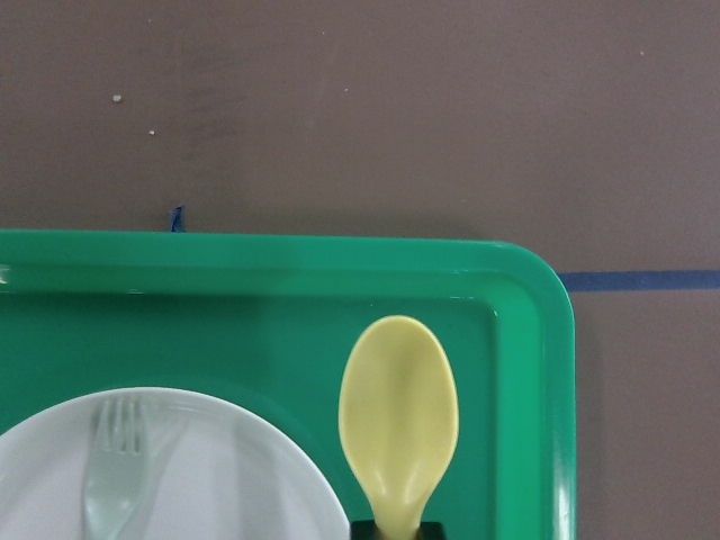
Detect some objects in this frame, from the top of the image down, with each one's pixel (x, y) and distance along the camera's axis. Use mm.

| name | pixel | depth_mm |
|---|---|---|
| green tray | [269, 326] | 242 |
| light green plastic fork | [117, 470] | 222 |
| white plate | [228, 473] | 230 |

